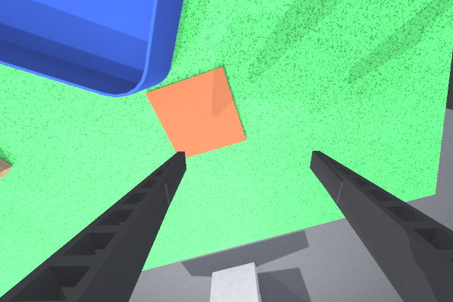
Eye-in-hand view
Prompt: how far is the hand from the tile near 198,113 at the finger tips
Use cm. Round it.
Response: 8 cm

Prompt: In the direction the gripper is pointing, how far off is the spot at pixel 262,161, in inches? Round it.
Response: 3 in

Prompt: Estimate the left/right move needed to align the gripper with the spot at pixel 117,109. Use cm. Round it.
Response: Left 13 cm

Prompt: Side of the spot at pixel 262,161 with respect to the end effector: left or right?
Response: Right

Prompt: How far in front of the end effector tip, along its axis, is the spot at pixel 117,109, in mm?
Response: 71 mm

